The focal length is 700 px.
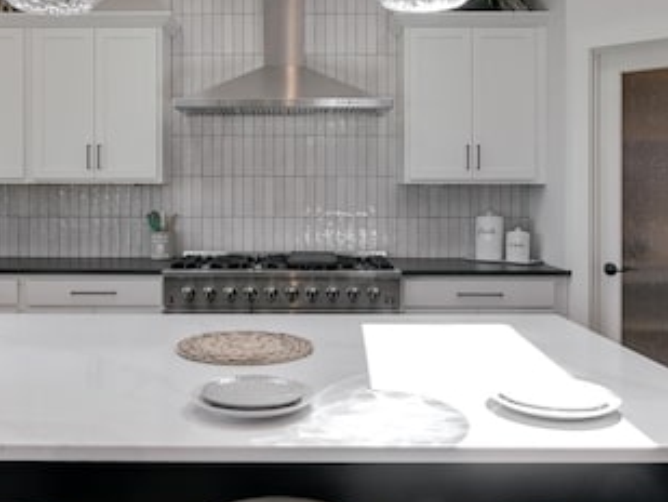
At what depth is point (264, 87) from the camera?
3.98 metres

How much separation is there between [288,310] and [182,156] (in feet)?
4.27

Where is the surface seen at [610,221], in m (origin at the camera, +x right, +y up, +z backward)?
(1.47, 0.17, -4.09)

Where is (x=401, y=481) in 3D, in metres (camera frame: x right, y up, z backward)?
(0.14, -0.52, -1.70)

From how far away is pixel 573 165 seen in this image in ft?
13.4

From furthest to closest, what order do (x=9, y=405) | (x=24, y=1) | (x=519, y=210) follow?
(x=519, y=210) → (x=24, y=1) → (x=9, y=405)

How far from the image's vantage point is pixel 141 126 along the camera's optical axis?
398cm

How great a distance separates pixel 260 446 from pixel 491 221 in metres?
3.46

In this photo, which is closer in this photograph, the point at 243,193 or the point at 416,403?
the point at 416,403

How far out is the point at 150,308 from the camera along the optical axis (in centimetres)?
386

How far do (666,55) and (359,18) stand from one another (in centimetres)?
173

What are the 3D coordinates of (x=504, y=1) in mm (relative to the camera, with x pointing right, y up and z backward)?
(1005, 1513, -4322)

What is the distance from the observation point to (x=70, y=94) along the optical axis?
3904mm

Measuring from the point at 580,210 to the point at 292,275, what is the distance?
5.32 feet

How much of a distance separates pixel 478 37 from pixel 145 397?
11.2 ft

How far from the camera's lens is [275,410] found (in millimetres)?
1360

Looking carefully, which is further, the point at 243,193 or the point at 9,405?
the point at 243,193

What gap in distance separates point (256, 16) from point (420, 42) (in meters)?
1.06

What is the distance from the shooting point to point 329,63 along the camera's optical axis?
4497 mm

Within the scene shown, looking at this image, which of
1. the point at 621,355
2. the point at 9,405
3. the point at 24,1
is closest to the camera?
the point at 9,405

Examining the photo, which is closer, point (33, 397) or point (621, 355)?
point (33, 397)

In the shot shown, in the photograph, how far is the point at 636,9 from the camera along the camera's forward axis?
3791 millimetres

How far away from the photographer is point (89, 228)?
4.35 m
